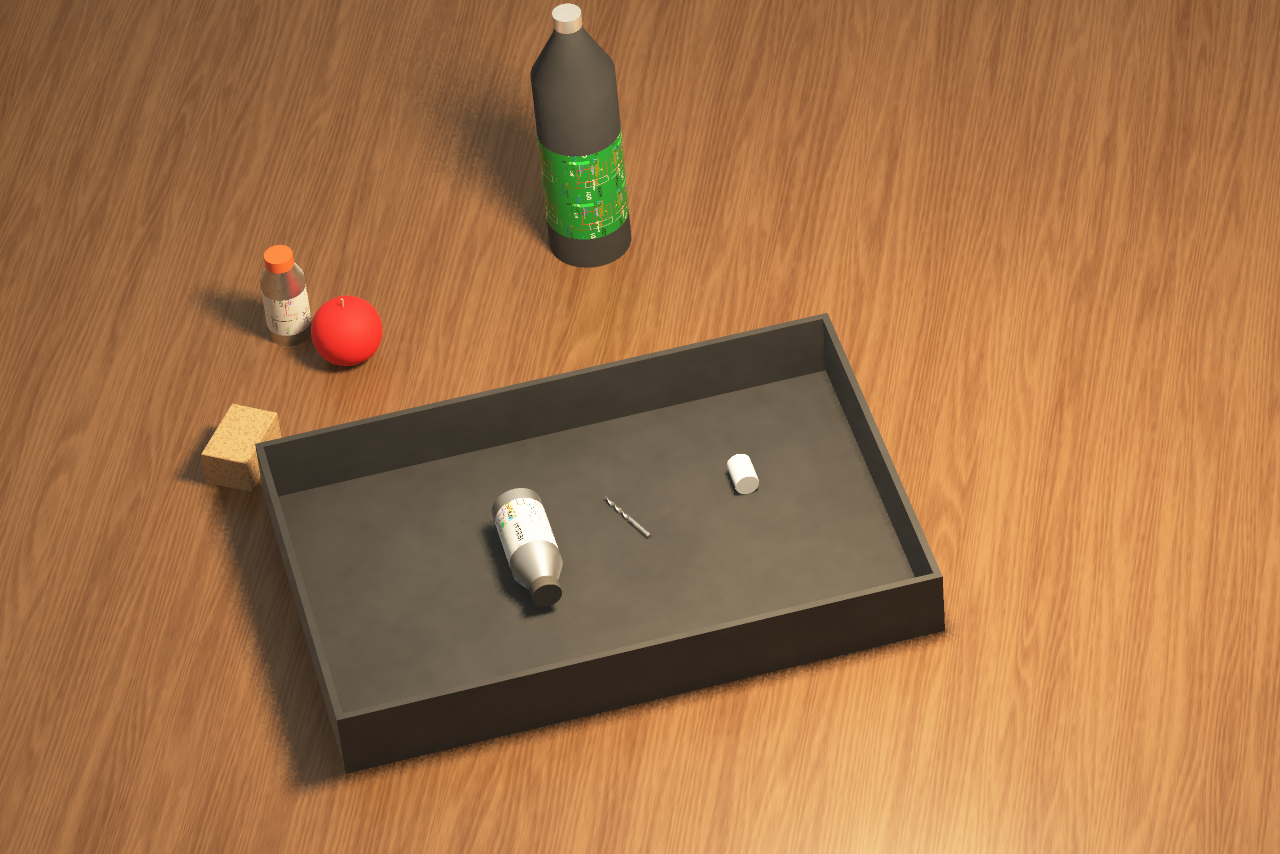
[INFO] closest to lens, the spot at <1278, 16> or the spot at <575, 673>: The spot at <575, 673>
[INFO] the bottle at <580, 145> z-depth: 5.04 metres
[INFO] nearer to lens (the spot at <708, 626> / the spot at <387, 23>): The spot at <708, 626>
